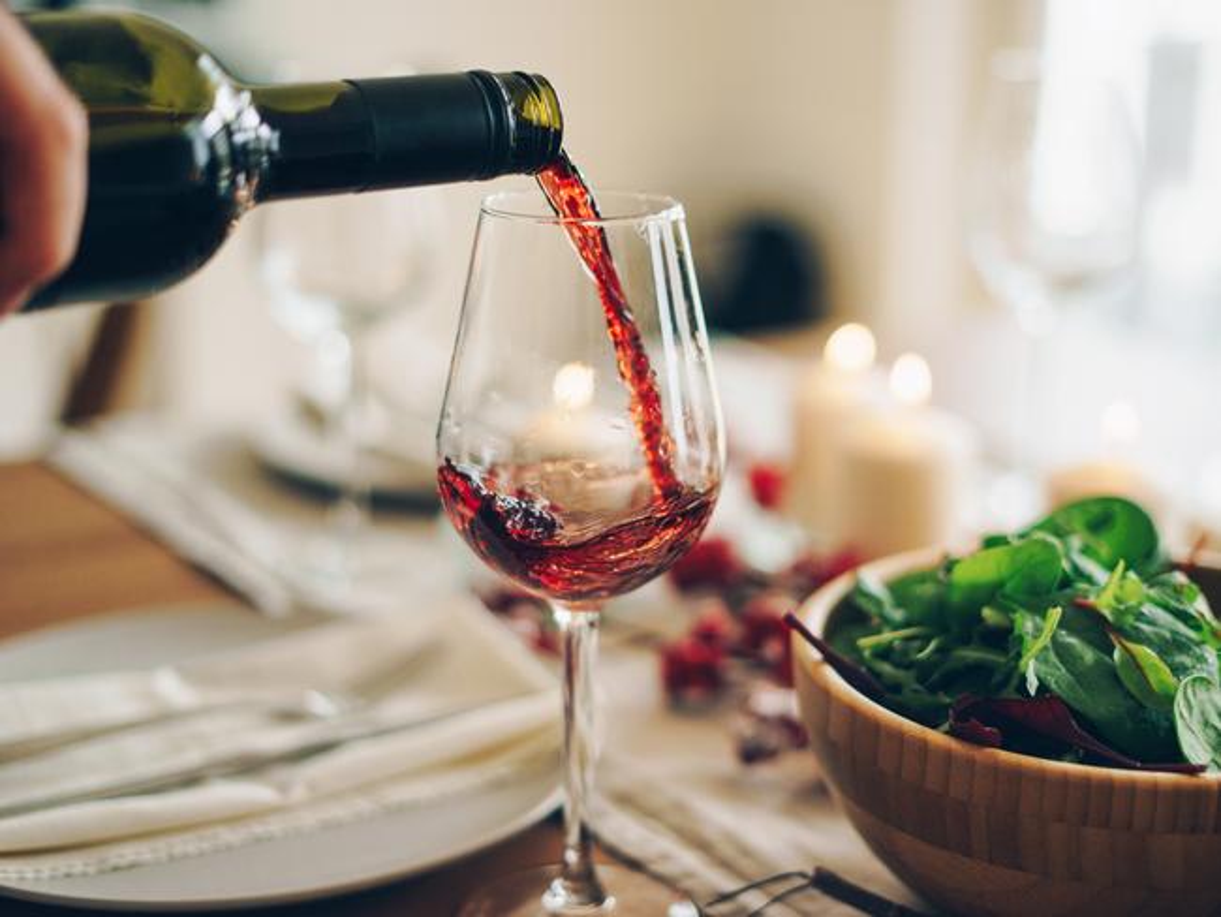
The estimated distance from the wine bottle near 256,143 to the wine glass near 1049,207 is 470mm.
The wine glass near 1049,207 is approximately 75mm in width.
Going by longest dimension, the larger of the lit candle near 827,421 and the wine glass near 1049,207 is the wine glass.
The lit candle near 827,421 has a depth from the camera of 991mm.
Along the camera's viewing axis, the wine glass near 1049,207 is 1005mm out.
